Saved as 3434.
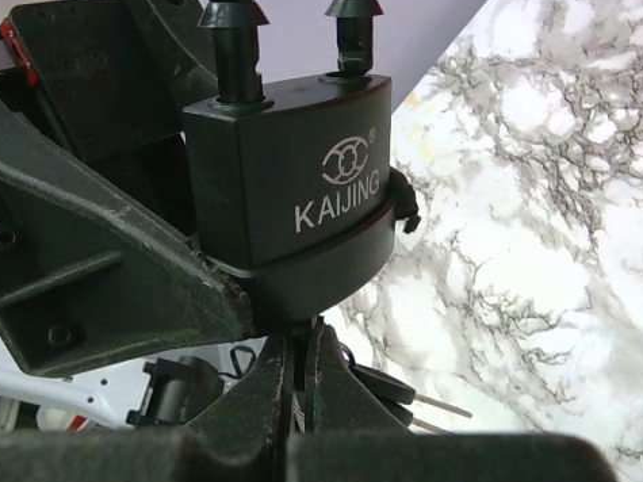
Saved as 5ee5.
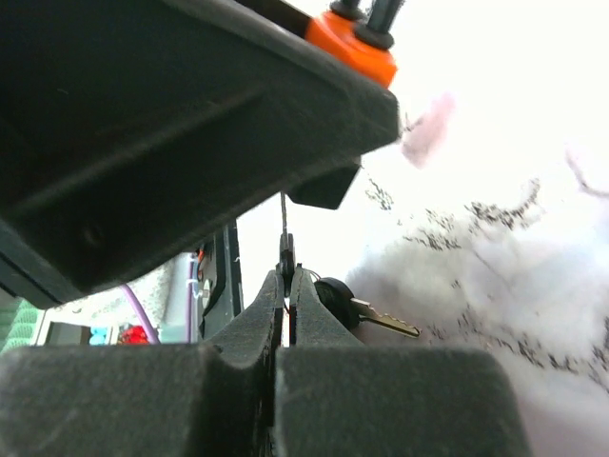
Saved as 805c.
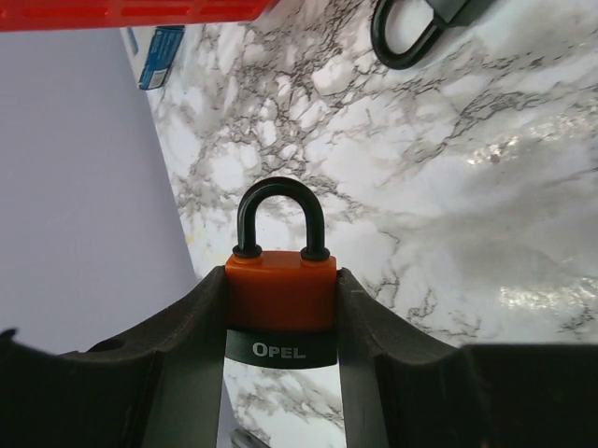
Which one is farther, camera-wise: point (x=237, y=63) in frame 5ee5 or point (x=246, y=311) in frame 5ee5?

point (x=246, y=311) in frame 5ee5

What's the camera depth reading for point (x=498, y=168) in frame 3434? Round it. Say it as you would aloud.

fifty centimetres

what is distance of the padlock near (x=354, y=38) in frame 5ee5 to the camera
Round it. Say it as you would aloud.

eight centimetres

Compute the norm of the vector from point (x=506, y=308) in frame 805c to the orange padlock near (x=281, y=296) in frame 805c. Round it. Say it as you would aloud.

twelve centimetres

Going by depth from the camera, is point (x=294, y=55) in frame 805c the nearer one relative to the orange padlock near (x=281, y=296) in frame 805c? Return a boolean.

false

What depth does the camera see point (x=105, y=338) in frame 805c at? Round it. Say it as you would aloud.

fifty-one centimetres

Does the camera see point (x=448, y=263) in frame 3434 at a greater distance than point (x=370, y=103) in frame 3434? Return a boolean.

true

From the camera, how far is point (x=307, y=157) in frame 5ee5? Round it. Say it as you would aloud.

nine centimetres

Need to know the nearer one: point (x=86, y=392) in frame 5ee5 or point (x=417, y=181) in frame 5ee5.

point (x=86, y=392) in frame 5ee5

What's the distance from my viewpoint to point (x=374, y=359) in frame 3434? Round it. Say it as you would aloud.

fifty centimetres

